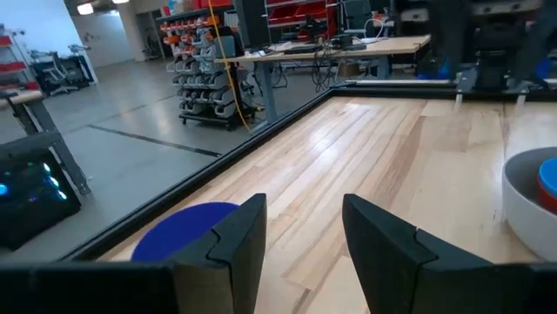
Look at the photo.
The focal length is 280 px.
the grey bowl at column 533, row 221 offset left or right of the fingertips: right by 19 cm
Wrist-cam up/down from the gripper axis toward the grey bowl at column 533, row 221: down
